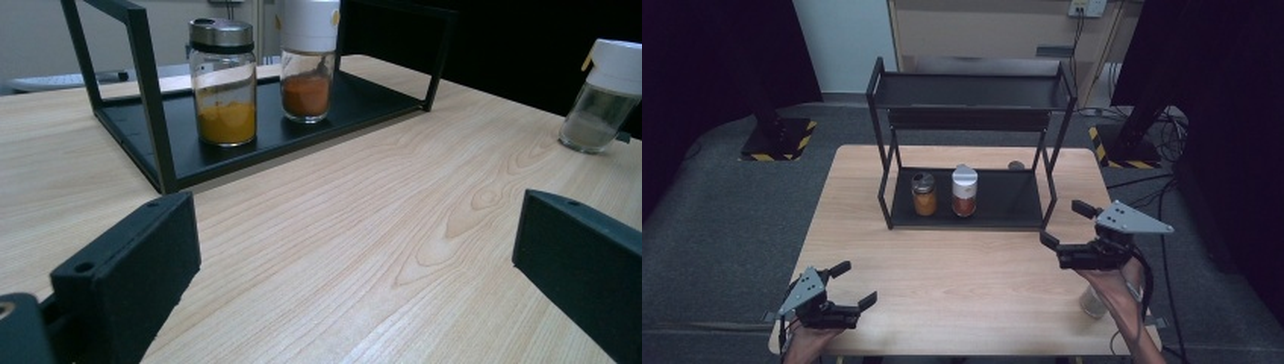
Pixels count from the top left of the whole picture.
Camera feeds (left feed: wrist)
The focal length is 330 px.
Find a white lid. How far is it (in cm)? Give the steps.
Position in the image: (615, 65)
Endpoints: (614, 89), (619, 41)
Span in pixels = sqrt((619 - 614)**2 + (89 - 41)**2) = 48 px
Physical span ~ 6.0 cm
Distance = focal length * physical span / span in pixels = 330 * 6.0 / 48 = 41.2 cm
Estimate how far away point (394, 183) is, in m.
0.357
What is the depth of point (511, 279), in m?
0.254
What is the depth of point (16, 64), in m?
1.249
